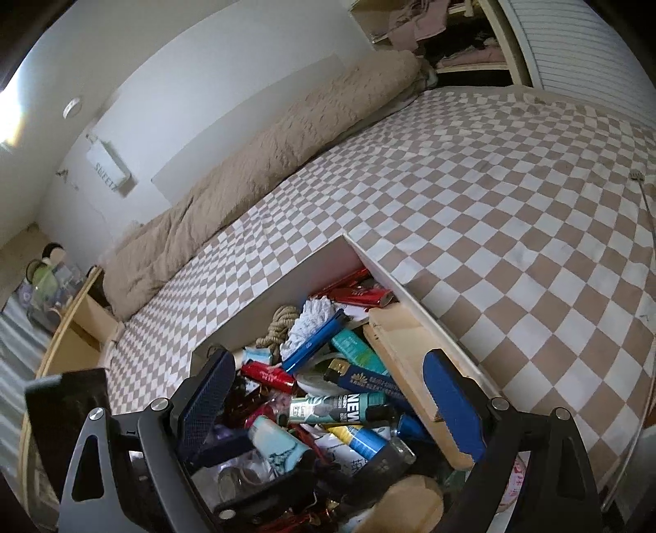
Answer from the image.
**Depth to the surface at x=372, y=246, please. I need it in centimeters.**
roughly 41.9 centimeters

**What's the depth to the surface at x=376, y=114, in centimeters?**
roughly 83.5 centimeters

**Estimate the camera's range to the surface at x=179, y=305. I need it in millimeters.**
roughly 731 millimeters

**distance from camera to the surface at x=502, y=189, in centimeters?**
roughly 33.1 centimeters

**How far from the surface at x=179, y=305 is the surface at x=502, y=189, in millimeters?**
roughly 911 millimeters

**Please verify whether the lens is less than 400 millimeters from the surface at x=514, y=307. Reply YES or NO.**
YES

